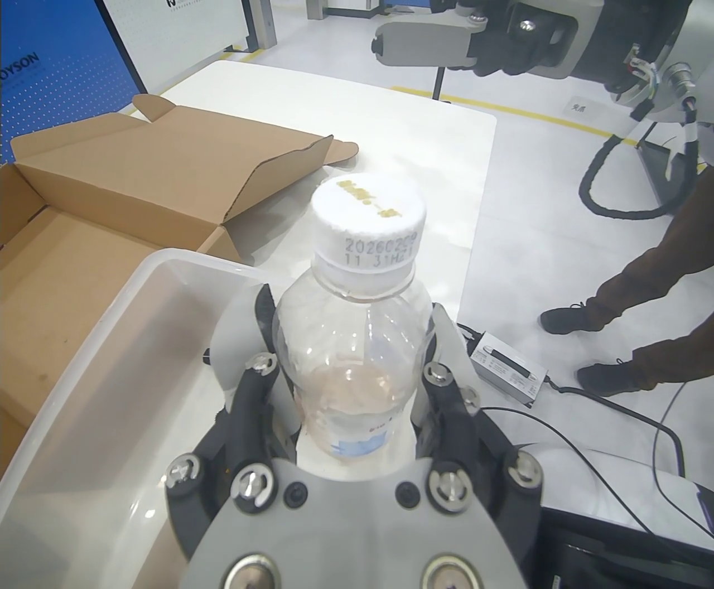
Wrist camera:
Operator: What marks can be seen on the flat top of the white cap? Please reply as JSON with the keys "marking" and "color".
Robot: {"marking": "irregular smudged patches", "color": "yellowish brown"}
Operator: Depth to the bottle at (357, 357), please. I need it in centimeters. No need to be exact.
Robot: 10
Operator: How far does the camera sit from the tub at (112, 312), in centimeters? No need to be exact.
Robot: 14
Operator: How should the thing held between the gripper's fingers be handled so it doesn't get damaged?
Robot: Grip it gently around its sides, since thin clear plastic can buckle if squeezed too hard.
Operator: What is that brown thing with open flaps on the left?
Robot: It is an open cardboard box.
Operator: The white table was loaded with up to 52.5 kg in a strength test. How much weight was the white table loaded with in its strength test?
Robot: It was loaded with up to 52.5 kg.
Operator: If I'm looking through this camera, how far away is the box at (83, 256), in centimeters? No need to be exact.
Robot: 28
